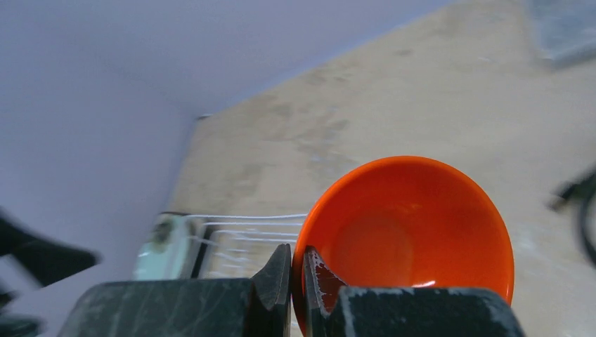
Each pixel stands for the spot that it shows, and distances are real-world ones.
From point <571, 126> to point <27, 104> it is 994 millimeters.
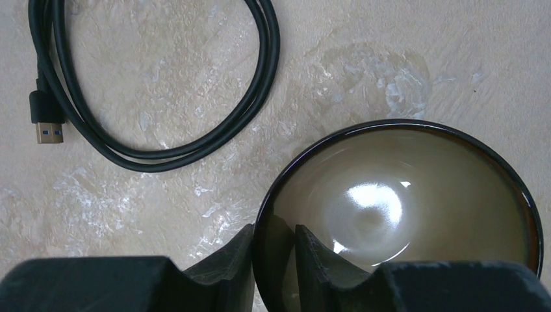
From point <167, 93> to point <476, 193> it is 178 millimeters.
